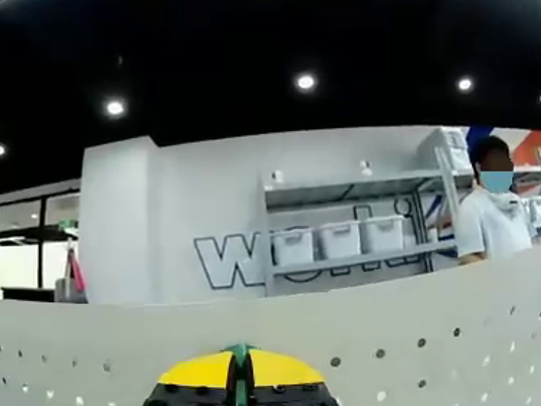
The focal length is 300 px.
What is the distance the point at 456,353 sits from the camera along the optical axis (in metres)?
0.142

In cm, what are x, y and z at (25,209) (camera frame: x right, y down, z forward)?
(-328.8, 6.6, 313.1)

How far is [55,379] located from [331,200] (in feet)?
8.284

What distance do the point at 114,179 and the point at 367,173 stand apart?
85.70 inches

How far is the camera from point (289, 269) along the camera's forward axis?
2035 mm

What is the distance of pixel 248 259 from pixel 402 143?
77.83 inches

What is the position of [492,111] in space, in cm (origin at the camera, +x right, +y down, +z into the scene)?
(309.1, -125.5, 323.1)

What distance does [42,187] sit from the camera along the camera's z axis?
3261 mm

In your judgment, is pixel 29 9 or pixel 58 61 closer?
pixel 29 9

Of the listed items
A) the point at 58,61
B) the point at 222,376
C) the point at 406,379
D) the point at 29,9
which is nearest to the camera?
the point at 222,376

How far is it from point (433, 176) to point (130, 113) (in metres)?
2.909

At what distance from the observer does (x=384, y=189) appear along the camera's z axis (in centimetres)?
248.9

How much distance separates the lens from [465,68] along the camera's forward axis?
2657 millimetres

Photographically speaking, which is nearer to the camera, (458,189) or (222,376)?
(222,376)

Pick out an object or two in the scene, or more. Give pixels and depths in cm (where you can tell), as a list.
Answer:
- person (491, 215)
- pegboard (425, 346): 14.4 cm
- green hook (239, 359)

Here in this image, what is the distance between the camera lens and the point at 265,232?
2052 mm

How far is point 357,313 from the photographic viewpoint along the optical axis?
0.150 meters

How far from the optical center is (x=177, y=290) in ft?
8.112
